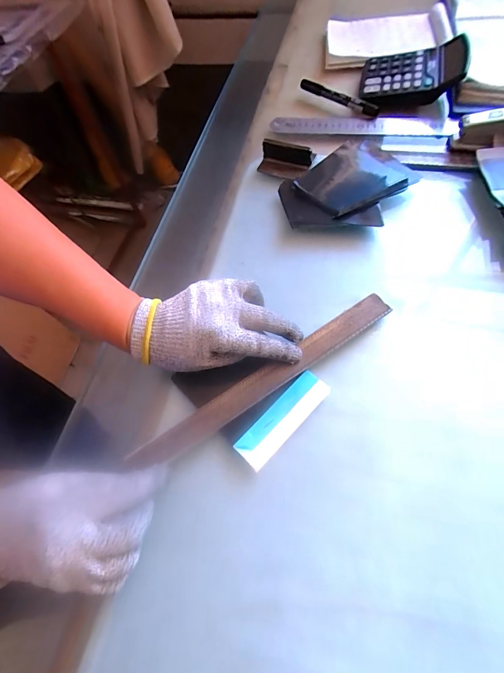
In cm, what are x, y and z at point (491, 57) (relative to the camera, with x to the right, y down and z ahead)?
(49.0, -57.0, 68.4)

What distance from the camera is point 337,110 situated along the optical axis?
0.545 meters

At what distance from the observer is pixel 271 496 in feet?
0.939

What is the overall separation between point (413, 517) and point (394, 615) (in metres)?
0.069

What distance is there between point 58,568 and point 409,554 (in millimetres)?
254

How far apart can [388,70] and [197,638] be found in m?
0.786

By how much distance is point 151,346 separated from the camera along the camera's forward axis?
0.307 meters

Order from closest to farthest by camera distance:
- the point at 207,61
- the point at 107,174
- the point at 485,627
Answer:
the point at 485,627 < the point at 207,61 < the point at 107,174

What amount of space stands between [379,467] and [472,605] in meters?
0.107

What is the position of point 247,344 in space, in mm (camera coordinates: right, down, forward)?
(-4, 7, 300)

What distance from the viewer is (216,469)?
0.294m

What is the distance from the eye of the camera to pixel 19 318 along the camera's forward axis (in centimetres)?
106.6

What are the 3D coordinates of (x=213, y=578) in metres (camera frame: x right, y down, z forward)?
(-0.030, 0.193, 0.266)

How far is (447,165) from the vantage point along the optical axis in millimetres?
459

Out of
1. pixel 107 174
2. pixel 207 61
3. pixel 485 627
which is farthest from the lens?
pixel 107 174

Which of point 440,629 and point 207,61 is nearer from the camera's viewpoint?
point 440,629

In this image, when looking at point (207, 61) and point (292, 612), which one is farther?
point (207, 61)

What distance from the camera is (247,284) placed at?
0.317m

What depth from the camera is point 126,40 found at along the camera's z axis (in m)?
1.106

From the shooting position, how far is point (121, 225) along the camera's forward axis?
160.2 cm

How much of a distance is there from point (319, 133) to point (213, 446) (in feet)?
1.631

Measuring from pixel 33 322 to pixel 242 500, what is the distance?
1099 millimetres

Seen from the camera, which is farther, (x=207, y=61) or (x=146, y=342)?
(x=207, y=61)
